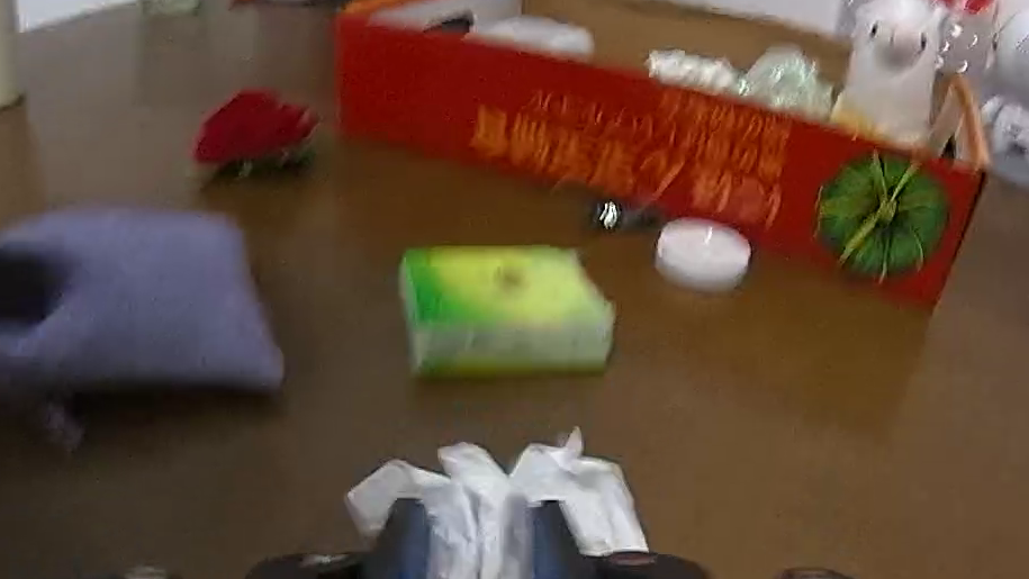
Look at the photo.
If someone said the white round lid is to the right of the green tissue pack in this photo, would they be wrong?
No.
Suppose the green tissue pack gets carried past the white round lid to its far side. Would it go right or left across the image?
Right.
